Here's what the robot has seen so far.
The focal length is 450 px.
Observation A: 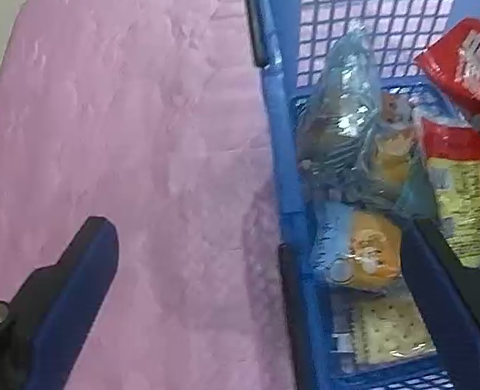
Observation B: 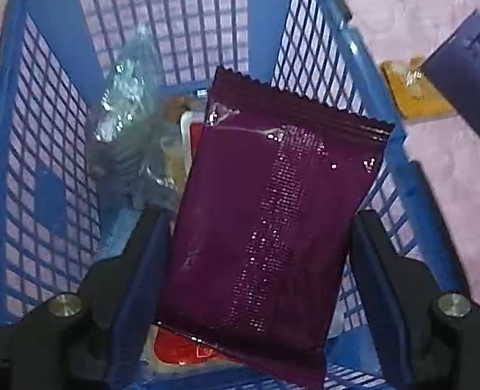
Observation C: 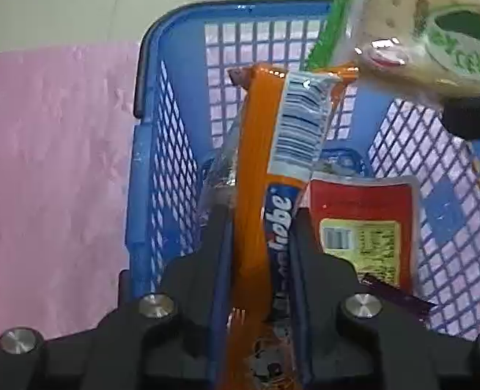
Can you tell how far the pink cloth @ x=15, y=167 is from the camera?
Estimated at 0.356 m.
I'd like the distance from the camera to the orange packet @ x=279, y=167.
Around 0.113 m.
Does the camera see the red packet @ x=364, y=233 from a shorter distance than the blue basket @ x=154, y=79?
No
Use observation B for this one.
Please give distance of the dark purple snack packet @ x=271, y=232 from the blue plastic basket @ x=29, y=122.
approx 0.143 m
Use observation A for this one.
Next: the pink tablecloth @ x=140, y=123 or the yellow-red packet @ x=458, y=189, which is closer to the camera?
The yellow-red packet sits closer.
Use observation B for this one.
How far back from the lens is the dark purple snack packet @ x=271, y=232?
Maybe 0.124 m.
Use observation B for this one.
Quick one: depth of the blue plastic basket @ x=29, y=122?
Close to 0.203 m.
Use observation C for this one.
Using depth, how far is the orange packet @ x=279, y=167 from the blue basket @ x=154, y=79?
Around 0.125 m, point to point.
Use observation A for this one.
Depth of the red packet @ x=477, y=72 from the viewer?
The red packet @ x=477, y=72 sits about 0.167 m away.
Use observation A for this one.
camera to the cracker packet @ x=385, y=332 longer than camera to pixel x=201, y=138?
No
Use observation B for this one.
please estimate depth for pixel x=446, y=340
Roughly 0.078 m from the viewpoint.
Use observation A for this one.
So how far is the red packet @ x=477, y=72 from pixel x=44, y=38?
It comes to 0.349 m.
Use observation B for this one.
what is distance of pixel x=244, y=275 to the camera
0.125 m.
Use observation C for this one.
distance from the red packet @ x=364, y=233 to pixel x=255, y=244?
Just about 0.164 m.
